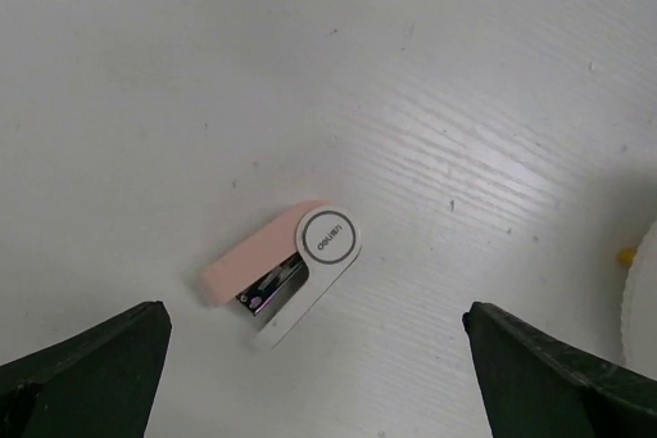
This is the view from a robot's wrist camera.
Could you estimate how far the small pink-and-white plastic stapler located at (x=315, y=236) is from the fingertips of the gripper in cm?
5.2 cm

